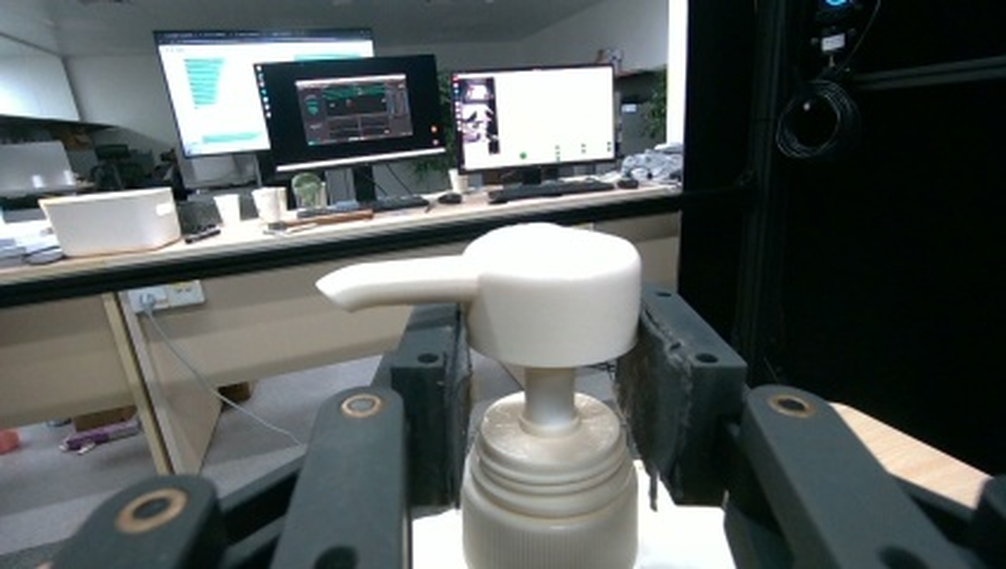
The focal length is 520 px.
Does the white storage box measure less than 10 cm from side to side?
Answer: no
